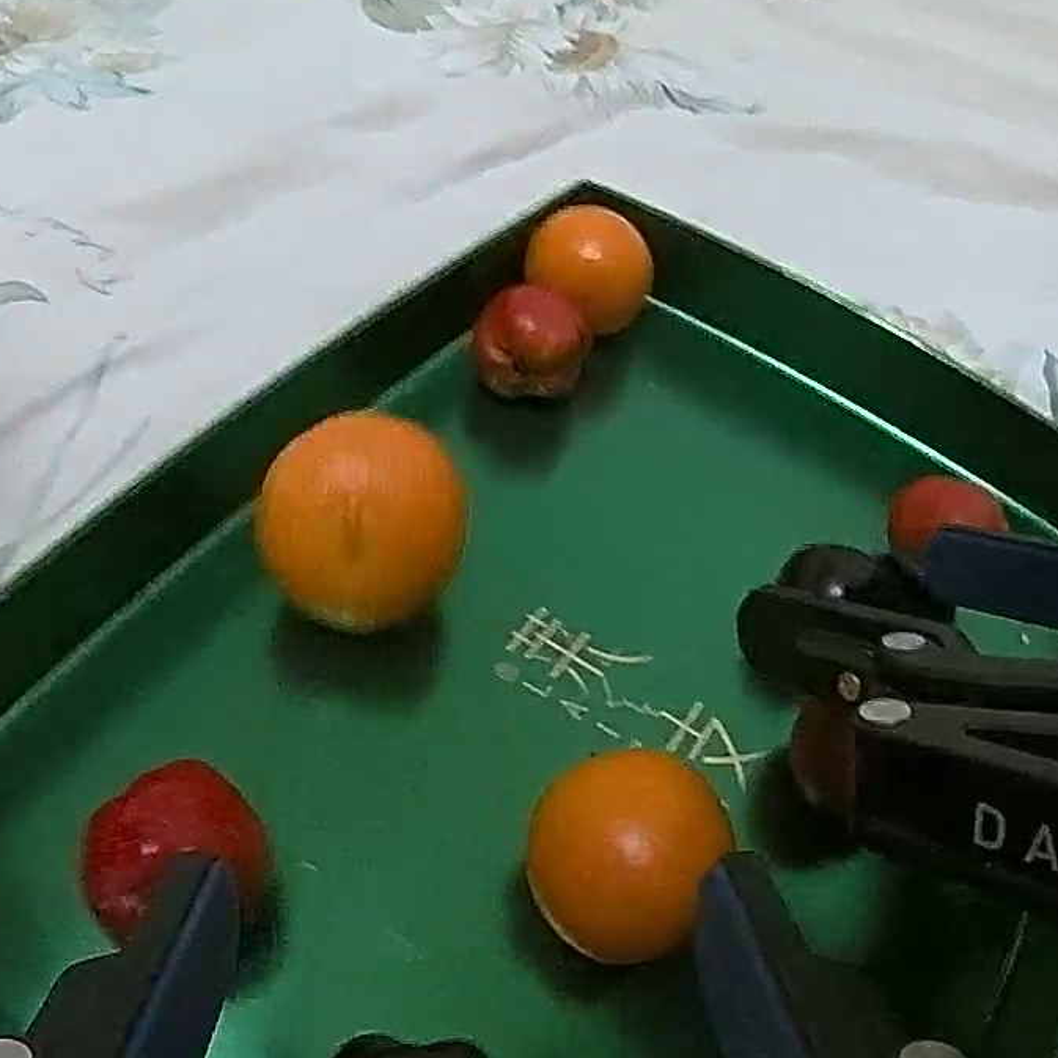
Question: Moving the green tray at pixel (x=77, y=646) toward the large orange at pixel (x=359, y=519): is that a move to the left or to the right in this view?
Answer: Right

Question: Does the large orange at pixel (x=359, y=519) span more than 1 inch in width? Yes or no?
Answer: Yes

